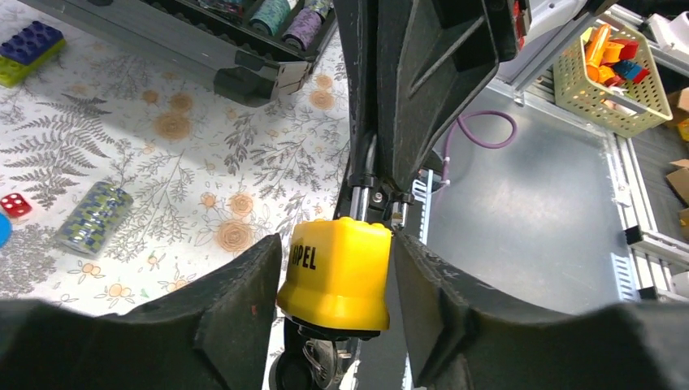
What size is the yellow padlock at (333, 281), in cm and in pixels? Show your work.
True size: about 3.3 cm
Opposite edges: (332, 329), (335, 220)
Size in the image = sqrt((335 - 332)^2 + (329 - 220)^2) = 109 px
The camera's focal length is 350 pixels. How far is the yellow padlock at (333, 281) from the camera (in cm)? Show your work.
Distance = focal length * true size / size in the image = 350 * 3.3 / 109 = 10.6 cm
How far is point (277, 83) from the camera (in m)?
0.333
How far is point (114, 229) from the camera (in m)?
0.360
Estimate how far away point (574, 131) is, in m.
0.712
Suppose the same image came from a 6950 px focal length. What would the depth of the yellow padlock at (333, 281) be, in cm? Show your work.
Distance = focal length * true size / size in the image = 6950 * 3.3 / 109 = 210.4 cm
